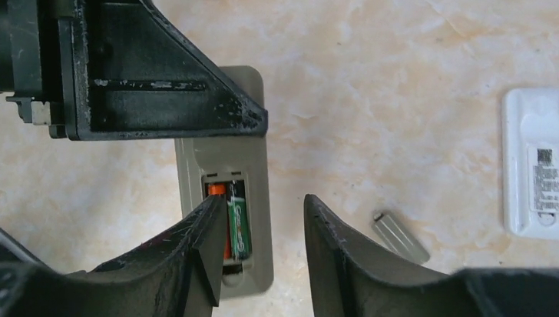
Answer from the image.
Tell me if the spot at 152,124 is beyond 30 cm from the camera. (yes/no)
No
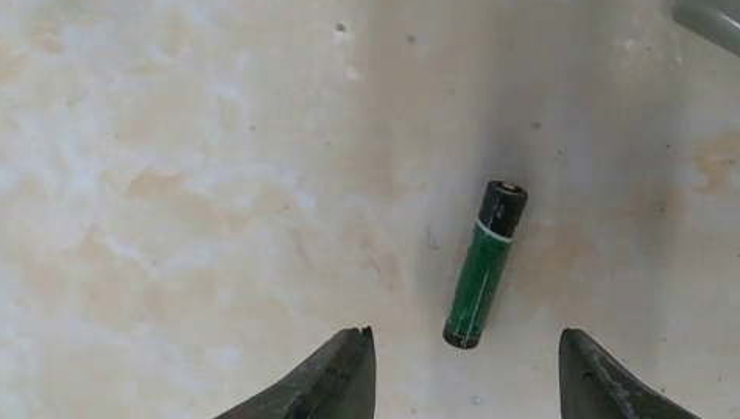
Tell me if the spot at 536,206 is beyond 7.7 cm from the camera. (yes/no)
Yes
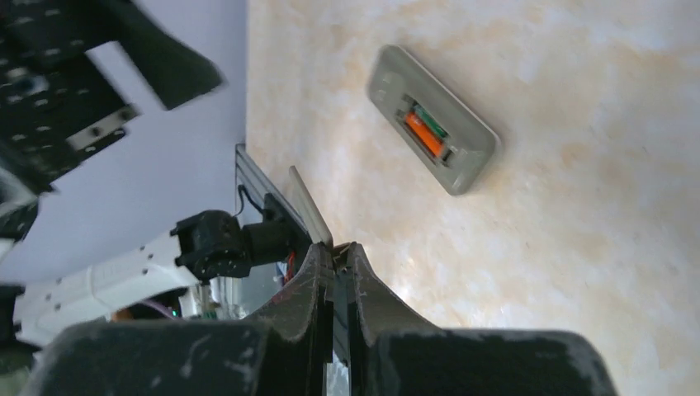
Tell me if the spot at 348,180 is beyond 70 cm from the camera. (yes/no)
No
